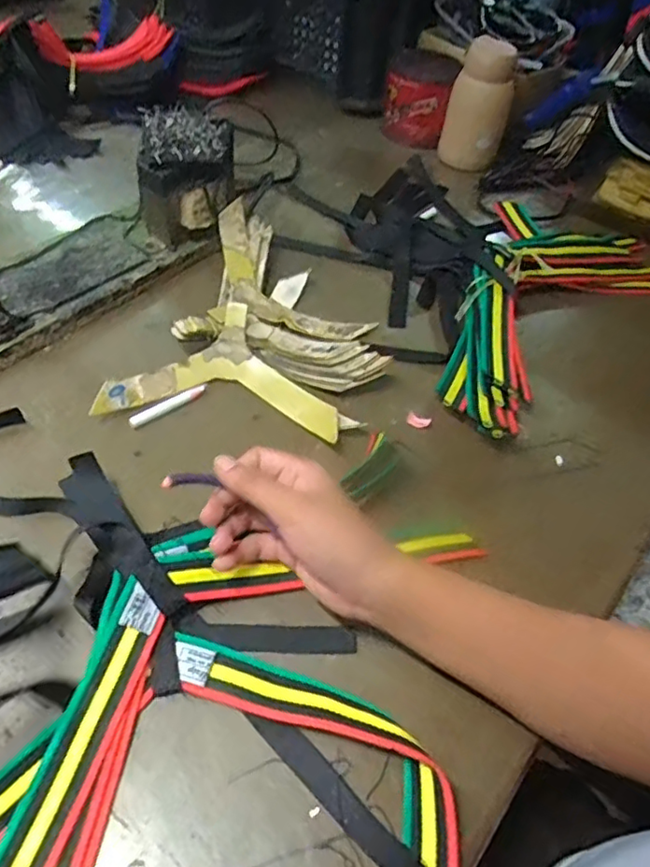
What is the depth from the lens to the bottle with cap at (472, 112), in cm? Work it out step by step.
Edge pixels: (496, 39), (462, 171)
True span across the line of sight ≈ 16.9 cm
Apparent span = √((496 − 462)² + (171 − 39)²) = 136 px
Focal length ≈ 600 px
Distance = focal length × true span ÷ apparent span = 600 × 16.9 ÷ 136 = 74.6 cm
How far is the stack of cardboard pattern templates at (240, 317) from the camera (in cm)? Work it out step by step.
Edge pixels: (241, 197), (91, 416)
True span across the line of sight ≈ 23.2 cm
Apparent span = √((241 − 91)² + (416 − 197)²) = 265 px
Distance = focal length × true span ÷ apparent span = 600 × 23.2 ÷ 265 = 52.5 cm
